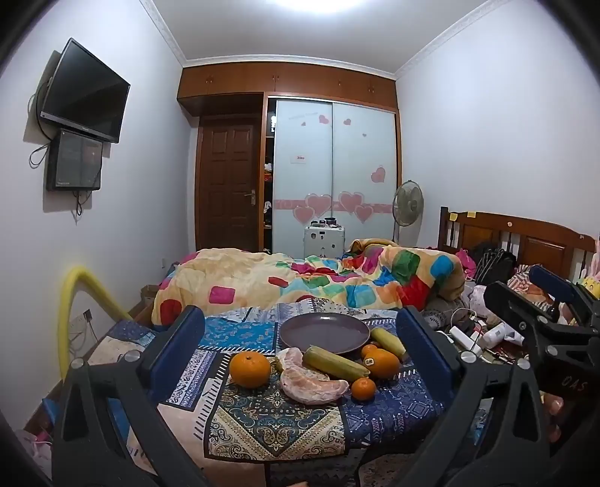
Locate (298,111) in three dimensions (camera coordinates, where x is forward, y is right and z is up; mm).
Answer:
(2191, -28, 1397)

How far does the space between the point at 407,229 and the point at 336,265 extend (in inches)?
53.67

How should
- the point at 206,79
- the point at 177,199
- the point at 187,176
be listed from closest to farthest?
the point at 206,79, the point at 177,199, the point at 187,176

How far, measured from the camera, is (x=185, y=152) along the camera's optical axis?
2.50 m

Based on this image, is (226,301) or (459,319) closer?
(226,301)

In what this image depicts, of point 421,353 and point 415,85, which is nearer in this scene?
point 421,353

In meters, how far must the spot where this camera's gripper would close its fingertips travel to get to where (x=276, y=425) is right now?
0.23

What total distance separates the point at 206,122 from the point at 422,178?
2730 millimetres

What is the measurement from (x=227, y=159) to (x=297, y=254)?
60.78 inches

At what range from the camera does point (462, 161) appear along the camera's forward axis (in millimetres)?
1392

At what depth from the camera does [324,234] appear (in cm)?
203.1

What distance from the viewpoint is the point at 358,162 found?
233.3cm

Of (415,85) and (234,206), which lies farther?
(234,206)

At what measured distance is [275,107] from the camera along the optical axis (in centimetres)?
216.9

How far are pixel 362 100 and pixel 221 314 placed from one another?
2.57 m

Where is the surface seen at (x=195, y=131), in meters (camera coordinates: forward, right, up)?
(2.606, -1.418, 1.478)

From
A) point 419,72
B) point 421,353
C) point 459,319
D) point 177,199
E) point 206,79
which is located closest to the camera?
point 421,353

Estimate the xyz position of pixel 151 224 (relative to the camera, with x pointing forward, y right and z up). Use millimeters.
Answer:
(1786, -1368, 154)

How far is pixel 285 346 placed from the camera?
442mm

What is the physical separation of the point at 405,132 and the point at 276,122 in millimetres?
1437

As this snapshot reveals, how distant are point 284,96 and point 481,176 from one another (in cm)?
202.0

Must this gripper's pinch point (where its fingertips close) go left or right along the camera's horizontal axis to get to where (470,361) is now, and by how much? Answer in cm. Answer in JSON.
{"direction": "right", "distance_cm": 6.2}

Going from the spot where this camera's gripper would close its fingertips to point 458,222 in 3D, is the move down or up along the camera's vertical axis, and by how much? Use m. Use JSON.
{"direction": "up", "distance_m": 0.183}

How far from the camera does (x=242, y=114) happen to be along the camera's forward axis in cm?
264.8

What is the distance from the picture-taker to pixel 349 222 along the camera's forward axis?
2408 millimetres

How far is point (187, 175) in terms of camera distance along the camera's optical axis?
267.5 cm

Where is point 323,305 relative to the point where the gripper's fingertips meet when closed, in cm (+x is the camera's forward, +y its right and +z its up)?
(57.1, 7.2, -16.6)
